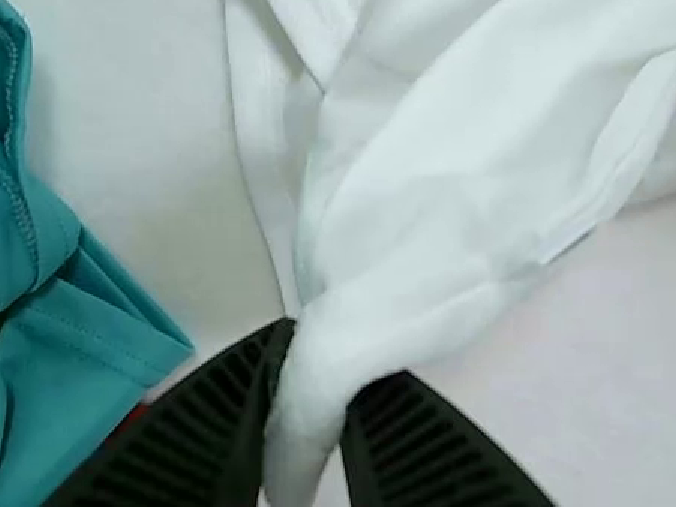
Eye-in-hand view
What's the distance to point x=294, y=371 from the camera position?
119 millimeters

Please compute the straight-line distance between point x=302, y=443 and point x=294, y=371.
13 millimeters

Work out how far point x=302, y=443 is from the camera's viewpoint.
119 millimeters

